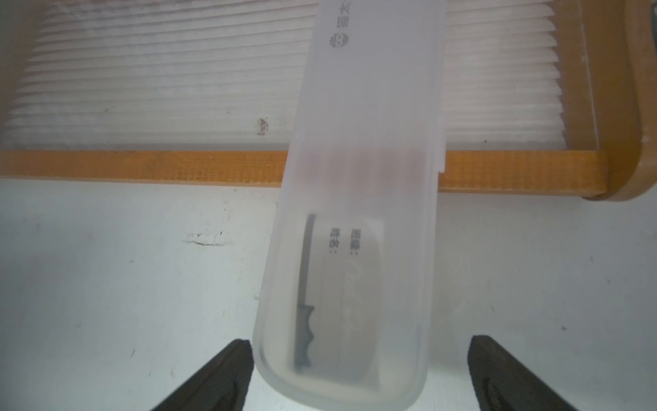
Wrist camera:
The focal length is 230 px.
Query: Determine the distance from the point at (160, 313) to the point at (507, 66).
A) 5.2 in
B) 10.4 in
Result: B
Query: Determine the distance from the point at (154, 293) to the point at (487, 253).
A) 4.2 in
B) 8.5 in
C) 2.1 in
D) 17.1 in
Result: B
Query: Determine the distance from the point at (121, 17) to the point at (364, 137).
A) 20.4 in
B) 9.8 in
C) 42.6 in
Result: B
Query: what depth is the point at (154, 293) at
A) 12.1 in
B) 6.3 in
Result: B
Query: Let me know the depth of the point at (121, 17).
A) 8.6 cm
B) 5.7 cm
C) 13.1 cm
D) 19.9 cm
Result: D
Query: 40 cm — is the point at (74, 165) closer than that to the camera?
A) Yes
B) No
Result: A
